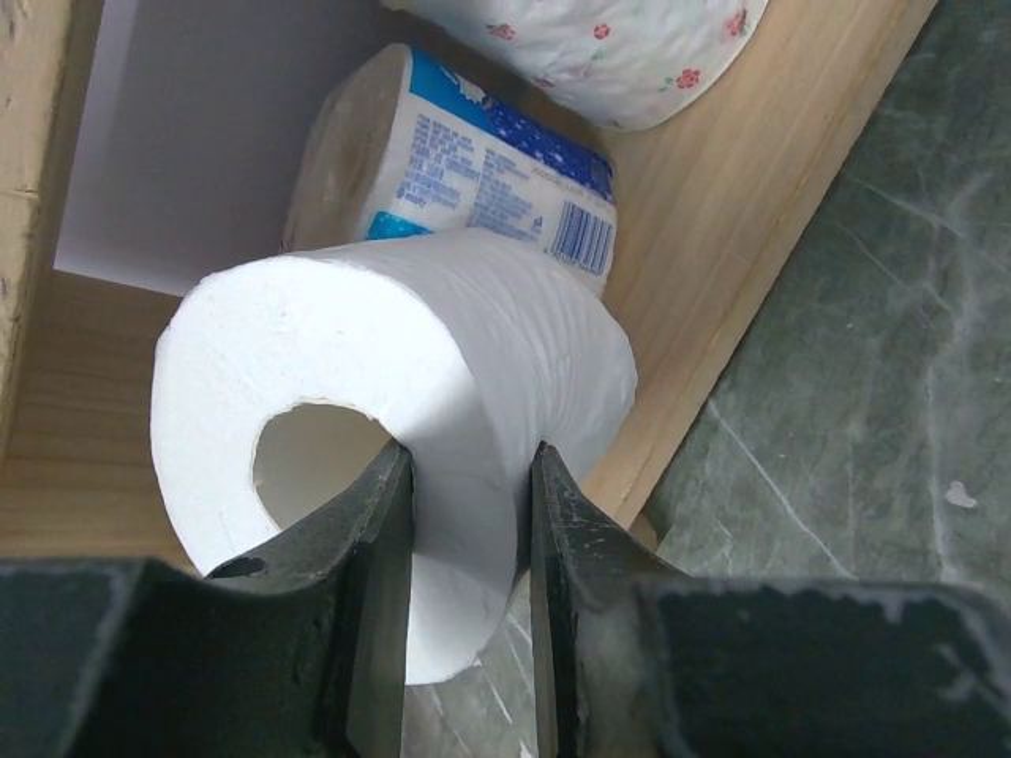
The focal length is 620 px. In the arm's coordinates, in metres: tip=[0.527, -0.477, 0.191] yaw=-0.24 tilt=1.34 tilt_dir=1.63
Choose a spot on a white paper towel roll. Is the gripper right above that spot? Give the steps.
White paper towel roll: at (458, 338)
Where the gripper would land: (840, 513)
Gap right in the image ≈ 0.021 m (as if seen from straight overhead; perspective puts the point's pixel left of the landing spot)
Gap up in the image ≈ 0.018 m
Image right, in the arm's axes = (cos(yaw), sin(yaw)) = (cos(-0.24), sin(-0.24)) = (0.971, -0.238)
Image up, in the arm's axes = (-sin(yaw), cos(yaw)) = (0.238, 0.971)
Move = gap right · image right + gap up · image up = 0.021 · (0.971, -0.238) + 0.018 · (0.238, 0.971) = (0.025, 0.012) m
New position = tip + move = (0.527, -0.477) + (0.025, 0.012) = (0.552, -0.465) m
Distance to move = √(0.025² + 0.012²) = 0.028 m
Lined up (within 0.02 m)? 0.028 ≥ 0.02, so no
